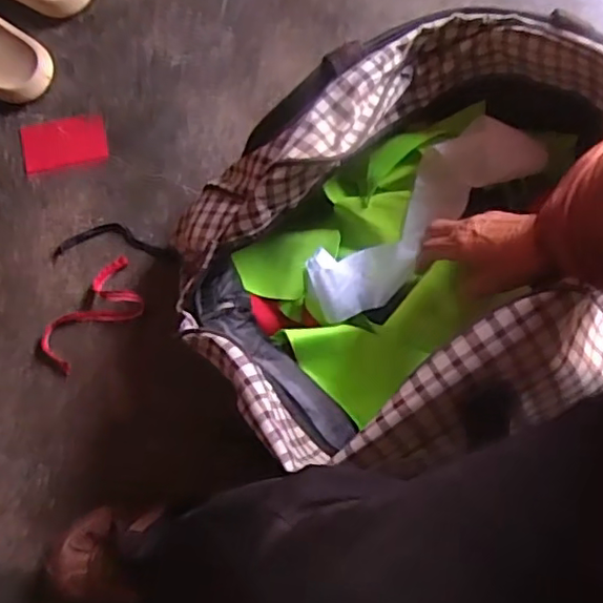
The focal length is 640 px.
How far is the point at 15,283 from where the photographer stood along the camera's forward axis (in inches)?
29.15

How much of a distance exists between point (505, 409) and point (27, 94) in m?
0.649

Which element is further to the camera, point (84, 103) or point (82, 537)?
point (84, 103)

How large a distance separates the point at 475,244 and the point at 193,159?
0.379 m

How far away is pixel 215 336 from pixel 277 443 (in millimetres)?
106

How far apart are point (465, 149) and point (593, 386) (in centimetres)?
25.8

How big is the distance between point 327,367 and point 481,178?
0.242 m

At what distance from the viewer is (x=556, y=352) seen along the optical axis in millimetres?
470

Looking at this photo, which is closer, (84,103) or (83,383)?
(83,383)

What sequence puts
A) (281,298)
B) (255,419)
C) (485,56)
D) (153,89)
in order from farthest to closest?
1. (153,89)
2. (281,298)
3. (485,56)
4. (255,419)

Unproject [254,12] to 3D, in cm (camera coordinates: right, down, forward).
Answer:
(-5.9, -36.5, 81.7)

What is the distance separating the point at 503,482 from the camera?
295 millimetres

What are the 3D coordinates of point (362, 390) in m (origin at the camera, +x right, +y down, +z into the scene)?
(0.061, 0.088, 0.640)

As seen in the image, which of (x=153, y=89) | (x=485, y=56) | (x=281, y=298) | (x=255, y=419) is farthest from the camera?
(x=153, y=89)

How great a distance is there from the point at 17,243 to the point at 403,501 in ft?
1.997

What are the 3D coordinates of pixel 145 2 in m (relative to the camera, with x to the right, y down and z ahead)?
(-0.195, -0.374, 0.811)

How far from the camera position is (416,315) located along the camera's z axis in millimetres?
648

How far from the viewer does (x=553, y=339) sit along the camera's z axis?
18.48 inches

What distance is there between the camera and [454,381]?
467 mm

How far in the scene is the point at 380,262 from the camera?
63.8 cm

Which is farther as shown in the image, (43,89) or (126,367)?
(43,89)

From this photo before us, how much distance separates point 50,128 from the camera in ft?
2.571

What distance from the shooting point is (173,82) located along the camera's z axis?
0.780 meters
